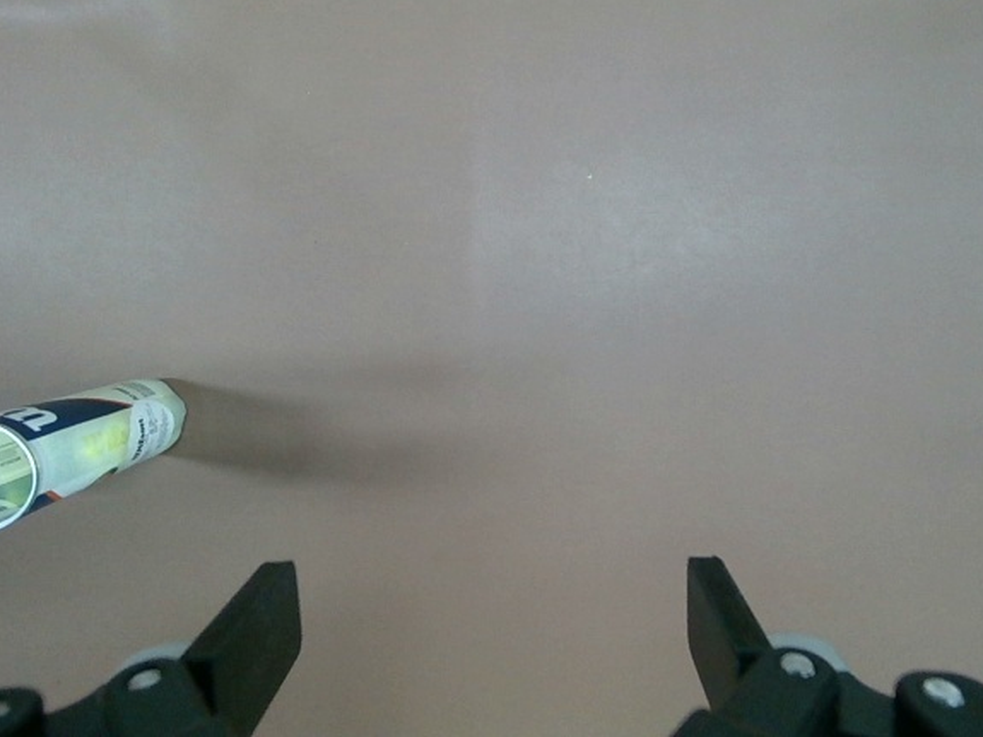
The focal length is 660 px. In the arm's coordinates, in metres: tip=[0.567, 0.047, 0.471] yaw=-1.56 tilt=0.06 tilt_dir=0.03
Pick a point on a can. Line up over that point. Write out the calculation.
Can: pixel (79, 448)
Going straight down, the gripper lands at: (522, 362)
Error right in the picture ≈ -0.320 m
Error up in the picture ≈ -0.041 m
Picture right, in the arm's axes = (cos(yaw), sin(yaw)) = (cos(-1.56), sin(-1.56)) = (0.011, -1.000)
Picture up, in the arm's axes = (-sin(yaw), cos(yaw)) = (1.000, 0.011)
Move = error right * picture right + error up * picture up = -0.320 * (0.011, -1.000) + (-0.041) * (1.000, 0.011) = (-0.045, 0.320) m
New position = tip + move = (0.567, 0.047) + (-0.045, 0.320) = (0.522, 0.367) m
Distance to move = sqrt((-0.045)^2 + 0.320^2) = 0.323 m
Lined up to begin with (within 0.02 m)? 0.323 >= 0.02, so no
